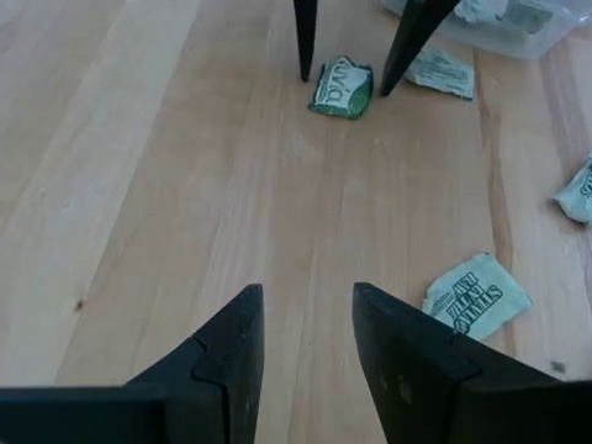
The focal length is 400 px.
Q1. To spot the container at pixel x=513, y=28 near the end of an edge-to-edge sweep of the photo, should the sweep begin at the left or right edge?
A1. Left

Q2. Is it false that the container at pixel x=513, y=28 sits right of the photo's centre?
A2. No

